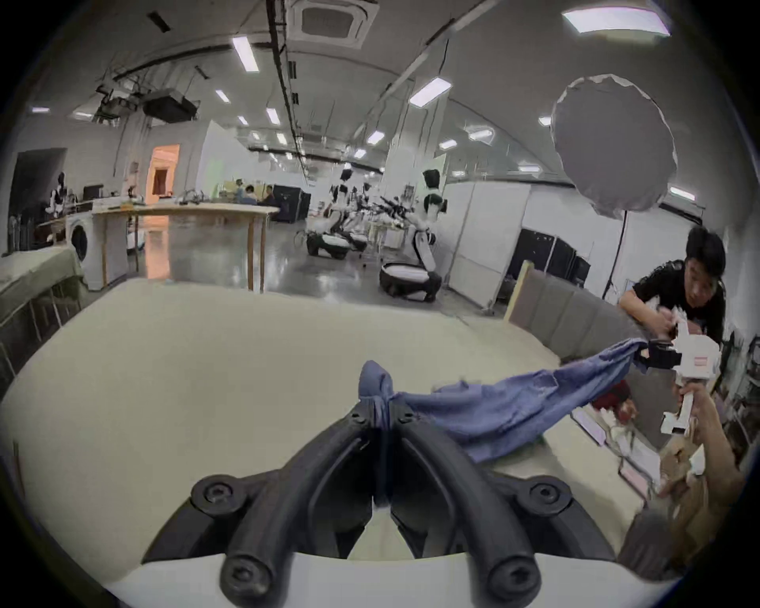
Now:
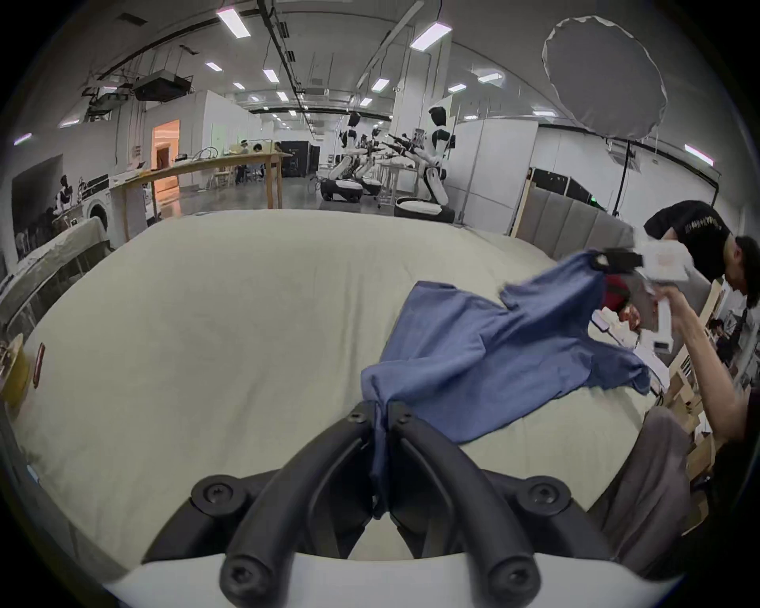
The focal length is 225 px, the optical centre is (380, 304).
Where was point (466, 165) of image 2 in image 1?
[455, 226]
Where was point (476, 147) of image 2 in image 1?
[466, 208]
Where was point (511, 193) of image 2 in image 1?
[499, 258]
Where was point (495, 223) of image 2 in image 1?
[482, 288]
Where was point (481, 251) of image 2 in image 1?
[478, 361]
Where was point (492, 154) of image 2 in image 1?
[482, 217]
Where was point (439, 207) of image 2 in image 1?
[427, 273]
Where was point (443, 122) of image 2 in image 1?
[436, 185]
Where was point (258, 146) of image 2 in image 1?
[250, 188]
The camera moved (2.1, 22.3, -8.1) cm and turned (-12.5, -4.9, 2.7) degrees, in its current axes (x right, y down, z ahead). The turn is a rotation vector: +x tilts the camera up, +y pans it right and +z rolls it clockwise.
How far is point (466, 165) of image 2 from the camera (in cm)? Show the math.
Same point in image 1: (455, 226)
Lens distortion: too large to triangulate
Depth by eye ≈ 297.1 cm
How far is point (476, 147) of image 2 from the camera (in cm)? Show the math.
Same point in image 1: (466, 208)
Lens distortion: too large to triangulate
Depth by eye ≈ 266.8 cm
